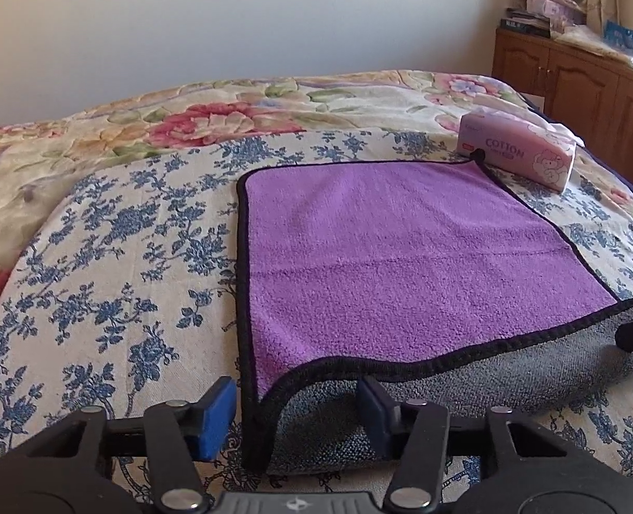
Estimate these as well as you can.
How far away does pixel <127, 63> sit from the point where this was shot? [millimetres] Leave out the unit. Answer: 1284
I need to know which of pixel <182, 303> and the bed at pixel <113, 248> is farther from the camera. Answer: bed at pixel <113, 248>
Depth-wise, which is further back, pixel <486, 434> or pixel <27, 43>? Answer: pixel <27, 43>
